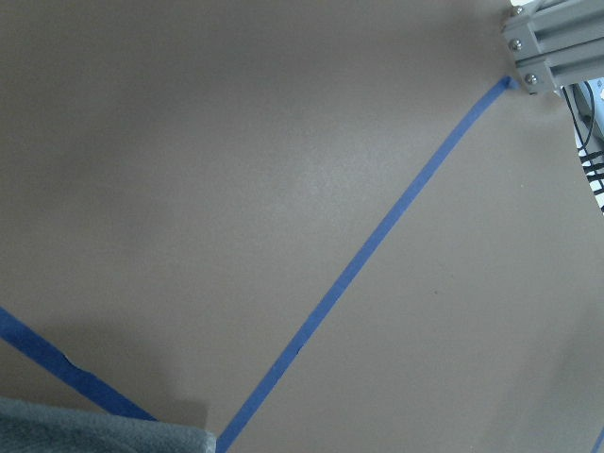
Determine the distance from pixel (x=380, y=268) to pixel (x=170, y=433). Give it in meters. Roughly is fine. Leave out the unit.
0.17
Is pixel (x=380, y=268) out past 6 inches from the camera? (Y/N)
Y.
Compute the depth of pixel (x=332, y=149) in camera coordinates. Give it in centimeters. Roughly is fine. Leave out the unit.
28
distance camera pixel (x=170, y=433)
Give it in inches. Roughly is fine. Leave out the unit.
9
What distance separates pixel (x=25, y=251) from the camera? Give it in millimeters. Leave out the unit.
199
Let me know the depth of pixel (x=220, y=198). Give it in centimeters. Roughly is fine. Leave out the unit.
24
